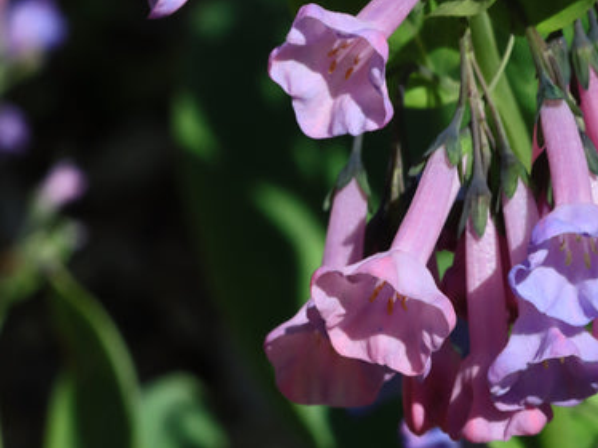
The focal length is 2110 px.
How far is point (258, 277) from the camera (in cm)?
38.2
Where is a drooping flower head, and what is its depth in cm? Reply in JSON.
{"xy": [309, 327], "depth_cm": 23.6}
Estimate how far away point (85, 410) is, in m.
0.399
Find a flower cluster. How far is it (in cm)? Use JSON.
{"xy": [466, 213], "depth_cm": 23.9}
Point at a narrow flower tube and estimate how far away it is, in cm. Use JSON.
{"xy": [395, 287], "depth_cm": 22.5}
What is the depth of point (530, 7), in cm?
24.5
